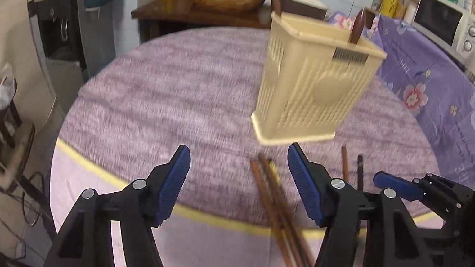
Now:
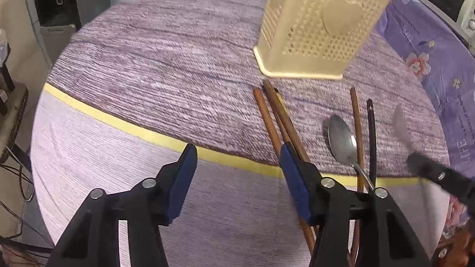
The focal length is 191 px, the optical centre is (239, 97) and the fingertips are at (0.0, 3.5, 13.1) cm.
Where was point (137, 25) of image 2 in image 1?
[141, 86]
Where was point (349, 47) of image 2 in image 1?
[341, 110]
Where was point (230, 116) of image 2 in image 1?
[230, 187]
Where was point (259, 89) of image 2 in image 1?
[255, 160]
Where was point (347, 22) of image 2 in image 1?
[338, 93]
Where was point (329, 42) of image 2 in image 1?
[321, 111]
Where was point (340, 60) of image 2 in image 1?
[332, 123]
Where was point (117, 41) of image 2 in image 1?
[123, 104]
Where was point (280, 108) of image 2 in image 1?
[273, 178]
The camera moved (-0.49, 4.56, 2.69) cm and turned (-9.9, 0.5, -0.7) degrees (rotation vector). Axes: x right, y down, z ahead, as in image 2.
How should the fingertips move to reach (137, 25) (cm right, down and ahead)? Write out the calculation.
Same point in image 1: (141, 86)
Lens distortion: too large to triangulate
Estimated depth ≈ 26.2 cm
Right of the camera ≈ -16.6 cm
Down from the camera ≈ -11.7 cm
From the fingertips = (right, down, depth) − fingertips = (-16.6, -11.7, 26.2) − (0.0, 3.5, 13.1) = (-16.6, -15.2, 13.1) cm
Between the fingers? no
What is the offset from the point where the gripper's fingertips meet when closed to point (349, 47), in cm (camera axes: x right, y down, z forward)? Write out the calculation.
Same point in image 1: (341, 110)
Lens distortion: too large to triangulate
Estimated depth ≈ 21.1 cm
Right of the camera ≈ 14.3 cm
Down from the camera ≈ -6.5 cm
From the fingertips = (right, down, depth) − fingertips = (14.3, -6.5, 21.1) − (0.0, 3.5, 13.1) = (14.3, -10.0, 8.0) cm
Between the fingers? no
